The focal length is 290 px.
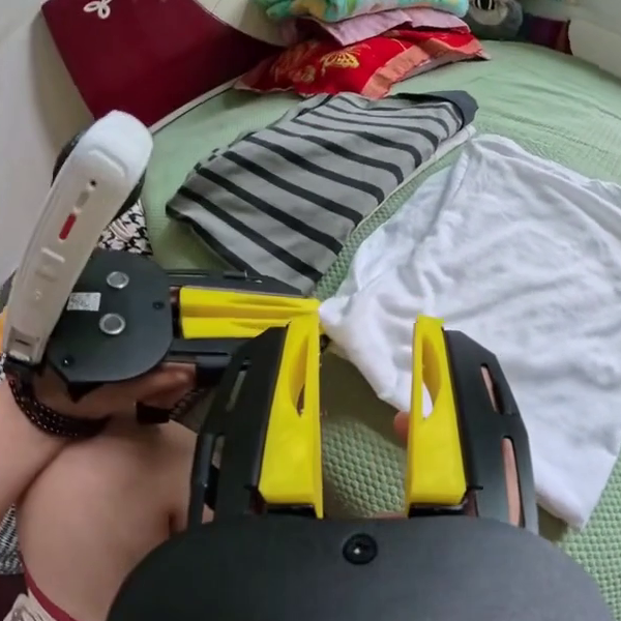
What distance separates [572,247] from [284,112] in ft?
1.802

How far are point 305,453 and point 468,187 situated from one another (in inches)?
11.57

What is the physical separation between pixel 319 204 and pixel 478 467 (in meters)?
0.271

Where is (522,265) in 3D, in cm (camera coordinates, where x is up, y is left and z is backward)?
(4.4, -18.4, -20.8)

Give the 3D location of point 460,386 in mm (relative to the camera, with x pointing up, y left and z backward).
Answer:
(-22, -44, -76)

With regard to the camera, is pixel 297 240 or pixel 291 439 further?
pixel 297 240

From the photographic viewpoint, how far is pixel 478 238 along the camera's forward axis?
233 millimetres

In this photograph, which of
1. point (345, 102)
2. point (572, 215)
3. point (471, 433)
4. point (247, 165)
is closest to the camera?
point (471, 433)

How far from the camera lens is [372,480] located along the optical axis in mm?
182

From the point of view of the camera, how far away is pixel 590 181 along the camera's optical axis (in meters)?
0.212

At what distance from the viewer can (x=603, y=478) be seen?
0.109 m

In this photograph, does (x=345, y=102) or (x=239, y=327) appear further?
(x=345, y=102)

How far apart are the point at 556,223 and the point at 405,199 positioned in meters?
0.165

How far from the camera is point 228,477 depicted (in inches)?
2.50

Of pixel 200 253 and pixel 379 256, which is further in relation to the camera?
pixel 200 253

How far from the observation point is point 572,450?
131 millimetres

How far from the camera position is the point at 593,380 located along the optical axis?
5.75 inches

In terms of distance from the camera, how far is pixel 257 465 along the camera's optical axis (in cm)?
6.6

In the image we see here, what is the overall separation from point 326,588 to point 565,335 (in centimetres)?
24.2

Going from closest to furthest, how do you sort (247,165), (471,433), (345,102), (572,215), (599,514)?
(471,433) < (599,514) < (572,215) < (247,165) < (345,102)

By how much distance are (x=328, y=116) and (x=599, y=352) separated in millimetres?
418

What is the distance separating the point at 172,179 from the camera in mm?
465

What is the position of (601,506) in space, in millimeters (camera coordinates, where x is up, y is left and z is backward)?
(-140, -199, -102)
